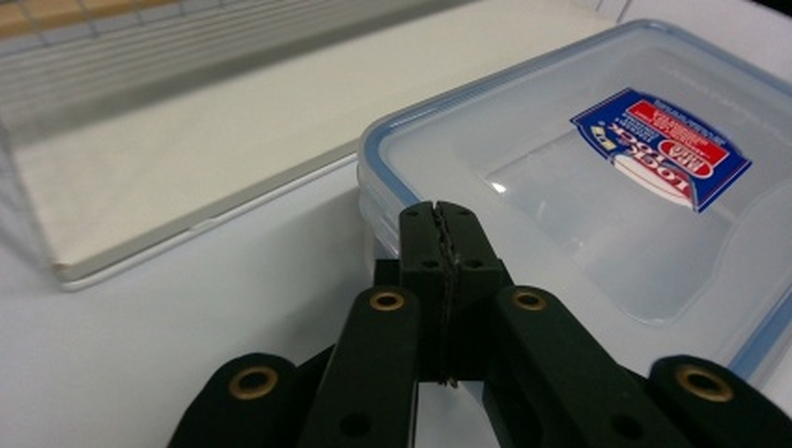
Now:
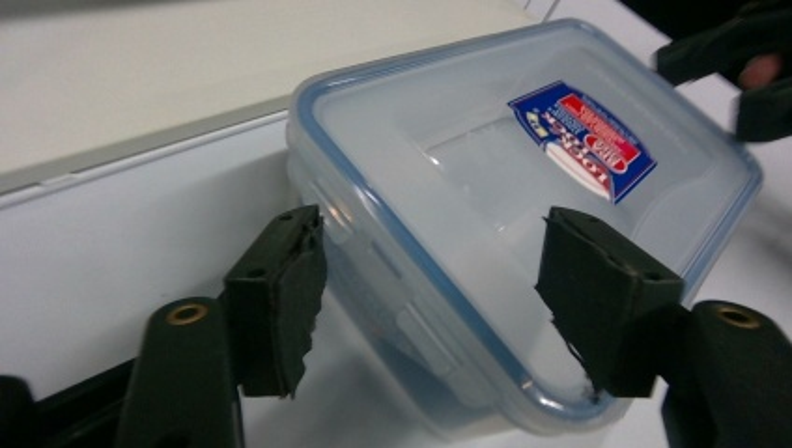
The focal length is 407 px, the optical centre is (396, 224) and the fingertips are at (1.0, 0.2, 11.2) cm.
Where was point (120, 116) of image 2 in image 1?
[243, 167]
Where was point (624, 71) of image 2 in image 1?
[707, 66]
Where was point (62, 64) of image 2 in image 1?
[198, 130]
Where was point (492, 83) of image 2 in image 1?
[553, 101]
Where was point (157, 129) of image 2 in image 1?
[271, 175]
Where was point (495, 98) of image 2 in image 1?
[557, 116]
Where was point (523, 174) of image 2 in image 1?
[591, 190]
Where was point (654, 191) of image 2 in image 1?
[751, 193]
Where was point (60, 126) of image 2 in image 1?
[200, 180]
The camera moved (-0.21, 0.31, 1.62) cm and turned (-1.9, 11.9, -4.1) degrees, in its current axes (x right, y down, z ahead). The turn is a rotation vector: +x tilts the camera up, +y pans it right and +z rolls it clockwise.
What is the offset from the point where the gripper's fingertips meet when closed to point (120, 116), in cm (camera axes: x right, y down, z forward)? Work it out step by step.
Match in image 1: (243, 167)
Lens distortion: small
Corrected for the turn = (243, 167) rotated by (1.9, -11.9, 4.1) degrees = (141, 131)
Disparity in x = 141 − 120 = 21 px
Pixels from centre = 141 − 396 = -255 px
Depth = (focal length × move right − pixels from centre × move ahead) ÷ disparity = (407 × (-0.21) − (-255) × 1.62) ÷ 21 = (-85.47 − (-413.1)) ÷ 21 = 327.63 ÷ 21 = 15.6 cm
Right of the camera = (x − centre x) × depth ÷ focal length = (120 − 396) × 15.6 ÷ 407 = -10.6 cm
Down from the camera = (y − centre y) × depth ÷ focal length = (116 − 224) × 15.6 ÷ 407 = -4.1 cm
From the fingertips = (right, down, depth) − fingertips = (-10.6, -4.1, 15.6) − (1.0, 0.2, 11.2) = (-11.6, -4.3, 4.4) cm
If I closed now, would that point be between the fingertips? no
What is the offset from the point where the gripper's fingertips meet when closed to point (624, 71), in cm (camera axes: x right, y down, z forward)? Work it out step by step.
Match in image 1: (707, 66)
Lens distortion: small
Corrected for the turn = (707, 66) rotated by (1.9, -11.9, 4.1) degrees = (602, 88)
Disparity in x = 602 − 624 = -22 px
Pixels from centre = 602 − 396 = 206 px
Depth = (focal length × move right − pixels from centre × move ahead) ÷ disparity = (407 × (-0.21) − 206 × 1.62) ÷ (-22) = (-85.47 − 333.72) ÷ (-22) = -419.19 ÷ (-22) = 19.1 cm
Right of the camera = (x − centre x) × depth ÷ focal length = (624 − 396) × 19.1 ÷ 407 = 10.7 cm
Down from the camera = (y − centre y) × depth ÷ focal length = (71 − 224) × 19.1 ÷ 407 = -7.2 cm
From the fingertips = (right, down, depth) − fingertips = (10.7, -7.2, 19.1) − (1.0, 0.2, 11.2) = (9.7, -7.4, 7.9) cm
If I closed now, would that point be between the fingertips? no
